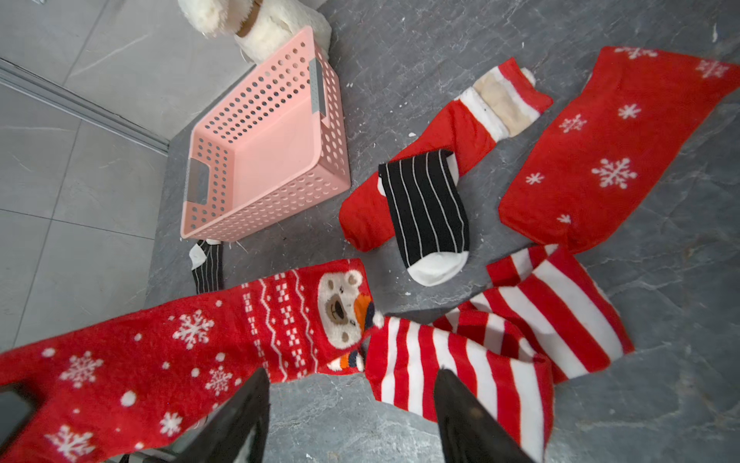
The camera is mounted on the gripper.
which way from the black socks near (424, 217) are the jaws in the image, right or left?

left

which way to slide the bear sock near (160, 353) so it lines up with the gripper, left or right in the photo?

right

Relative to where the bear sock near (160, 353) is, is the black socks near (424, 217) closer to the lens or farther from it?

farther

